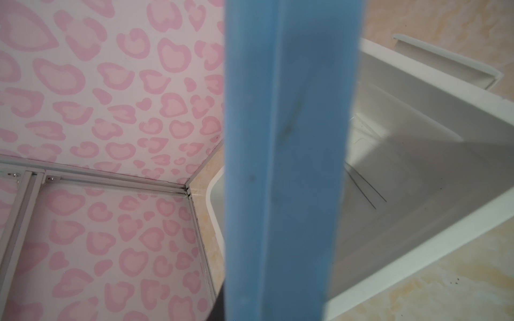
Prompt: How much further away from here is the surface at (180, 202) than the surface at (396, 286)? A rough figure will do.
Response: About 0.44 m

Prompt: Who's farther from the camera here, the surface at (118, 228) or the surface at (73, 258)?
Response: The surface at (118, 228)

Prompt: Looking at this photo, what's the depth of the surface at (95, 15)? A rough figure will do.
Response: About 0.32 m

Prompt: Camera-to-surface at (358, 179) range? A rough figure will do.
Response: About 0.33 m

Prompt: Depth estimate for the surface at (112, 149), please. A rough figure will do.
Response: About 0.51 m

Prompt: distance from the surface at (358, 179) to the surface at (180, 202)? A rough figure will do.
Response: About 0.62 m

